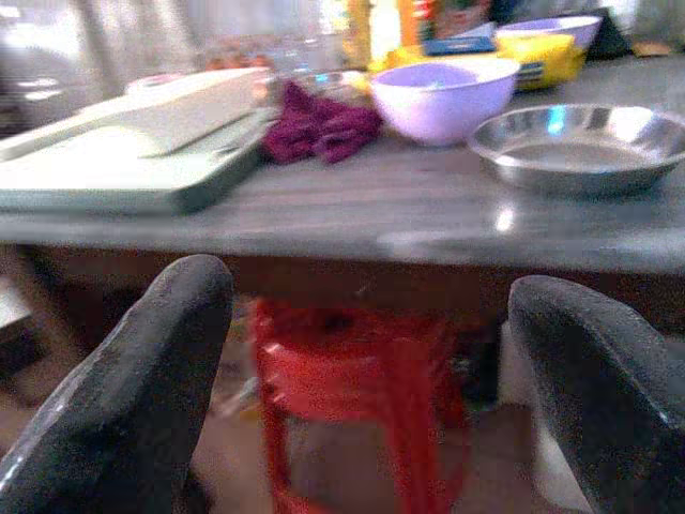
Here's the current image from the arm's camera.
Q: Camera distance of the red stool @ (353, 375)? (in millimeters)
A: Approximately 557 millimeters.
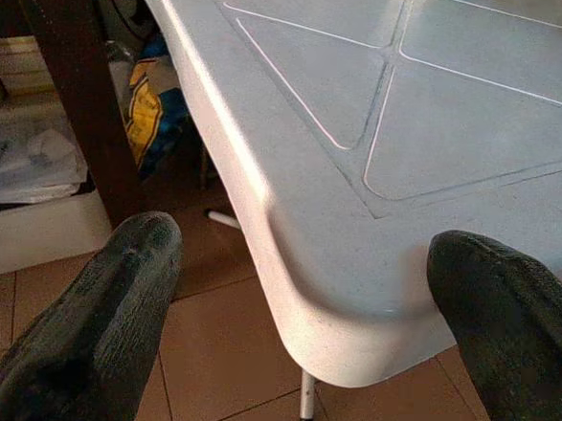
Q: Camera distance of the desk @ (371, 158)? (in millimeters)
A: Approximately 140 millimeters.
